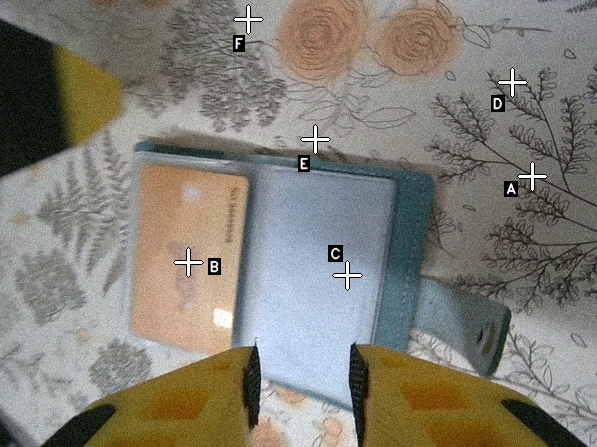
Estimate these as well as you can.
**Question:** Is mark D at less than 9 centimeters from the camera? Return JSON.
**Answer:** {"answer": false}

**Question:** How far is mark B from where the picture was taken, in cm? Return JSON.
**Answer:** {"answer_cm": 17.2}

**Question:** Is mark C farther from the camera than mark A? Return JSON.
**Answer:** {"answer": true}

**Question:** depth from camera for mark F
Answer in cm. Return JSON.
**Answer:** {"answer_cm": 17.3}

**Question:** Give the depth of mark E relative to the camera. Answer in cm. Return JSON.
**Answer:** {"answer_cm": 16.2}

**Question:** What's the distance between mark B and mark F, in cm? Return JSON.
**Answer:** {"answer_cm": 11.9}

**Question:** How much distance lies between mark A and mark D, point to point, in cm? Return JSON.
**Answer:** {"answer_cm": 3.5}

